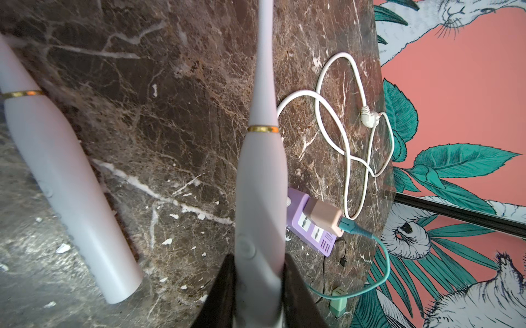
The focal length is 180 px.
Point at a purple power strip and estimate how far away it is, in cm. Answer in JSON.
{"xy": [320, 239], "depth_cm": 31.0}
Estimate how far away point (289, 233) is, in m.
0.300
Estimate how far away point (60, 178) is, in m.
0.105
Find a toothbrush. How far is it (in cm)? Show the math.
Location: (262, 182)
Edge pixels: (238, 162), (286, 164)
Apparent size = sqrt((286 - 238)**2 + (164 - 162)**2) = 48 px
True size ~ 2.0 cm
Distance = focal length * true size / apparent size = 180 * 2.0 / 48 = 7.5 cm
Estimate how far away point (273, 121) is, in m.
0.078
